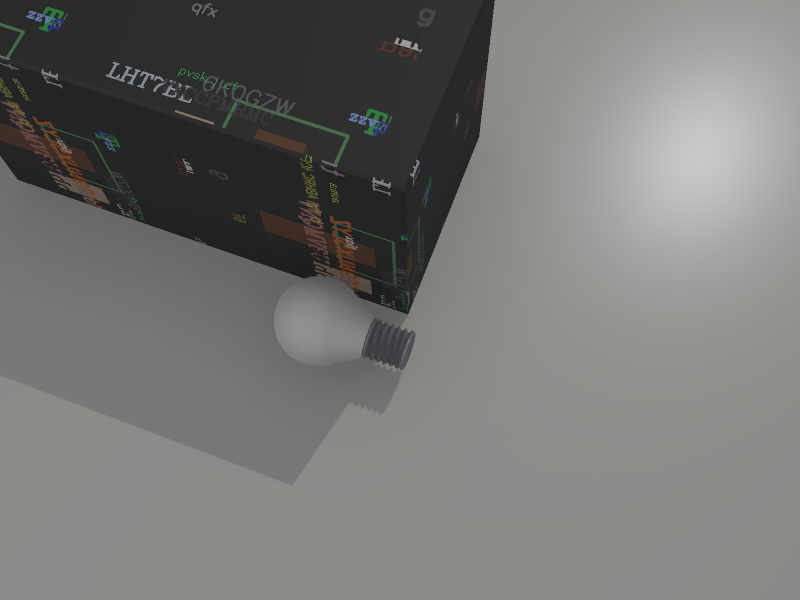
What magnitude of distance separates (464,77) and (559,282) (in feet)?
0.26

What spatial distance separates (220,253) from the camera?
0.31 meters

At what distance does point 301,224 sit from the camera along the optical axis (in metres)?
0.27

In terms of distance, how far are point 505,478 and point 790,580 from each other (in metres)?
0.08

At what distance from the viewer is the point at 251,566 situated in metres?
0.28

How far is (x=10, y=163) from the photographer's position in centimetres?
31.1

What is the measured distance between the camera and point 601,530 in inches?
10.98

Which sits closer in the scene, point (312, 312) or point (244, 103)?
point (244, 103)

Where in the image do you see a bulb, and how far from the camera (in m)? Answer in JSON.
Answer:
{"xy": [335, 326], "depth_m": 0.278}

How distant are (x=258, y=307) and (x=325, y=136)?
3.26 inches

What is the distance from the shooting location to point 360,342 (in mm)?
281

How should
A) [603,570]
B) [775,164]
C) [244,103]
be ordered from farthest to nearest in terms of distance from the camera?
1. [775,164]
2. [603,570]
3. [244,103]

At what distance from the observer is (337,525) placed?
0.28m

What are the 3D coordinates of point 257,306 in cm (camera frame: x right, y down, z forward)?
(-4.3, 0.2, 30.5)

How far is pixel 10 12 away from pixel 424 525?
0.560 feet

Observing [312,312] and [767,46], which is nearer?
[312,312]

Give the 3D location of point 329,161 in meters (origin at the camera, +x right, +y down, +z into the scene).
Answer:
(-0.016, -0.032, 0.235)

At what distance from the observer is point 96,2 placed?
25.3cm
